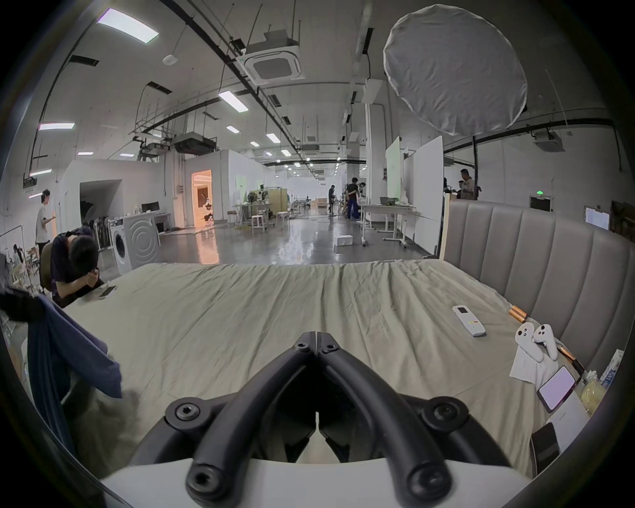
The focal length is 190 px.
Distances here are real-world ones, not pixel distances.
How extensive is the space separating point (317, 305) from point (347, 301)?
0.10 meters

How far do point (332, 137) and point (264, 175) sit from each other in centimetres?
325.6

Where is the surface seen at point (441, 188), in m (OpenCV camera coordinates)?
(1.673, -0.886, 2.081)

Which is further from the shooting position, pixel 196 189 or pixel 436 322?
pixel 196 189

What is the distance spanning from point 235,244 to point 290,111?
585.8 cm

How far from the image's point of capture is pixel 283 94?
4.98 metres

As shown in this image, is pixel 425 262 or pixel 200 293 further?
pixel 425 262

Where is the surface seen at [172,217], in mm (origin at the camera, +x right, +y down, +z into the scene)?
(-5567, -1427, 5729)

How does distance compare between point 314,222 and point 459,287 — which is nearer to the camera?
point 459,287

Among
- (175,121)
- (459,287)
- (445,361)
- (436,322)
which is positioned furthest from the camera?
(175,121)

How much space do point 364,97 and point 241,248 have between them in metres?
4.58

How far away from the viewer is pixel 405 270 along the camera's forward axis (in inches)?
32.30

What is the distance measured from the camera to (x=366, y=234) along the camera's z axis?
4.29 metres

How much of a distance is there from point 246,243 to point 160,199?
17.250ft

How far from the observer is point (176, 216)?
5828 mm

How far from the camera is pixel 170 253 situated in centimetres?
323.6

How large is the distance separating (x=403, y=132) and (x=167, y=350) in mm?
7596

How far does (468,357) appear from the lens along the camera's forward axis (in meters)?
0.29

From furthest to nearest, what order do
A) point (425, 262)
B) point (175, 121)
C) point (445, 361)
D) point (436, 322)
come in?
1. point (175, 121)
2. point (425, 262)
3. point (436, 322)
4. point (445, 361)

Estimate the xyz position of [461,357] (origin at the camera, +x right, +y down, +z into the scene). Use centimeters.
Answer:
(32.8, 23.4, 30.2)

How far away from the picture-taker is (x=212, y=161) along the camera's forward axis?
6.00m

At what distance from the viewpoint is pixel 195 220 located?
6428 millimetres

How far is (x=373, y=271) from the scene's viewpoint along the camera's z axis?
824 millimetres
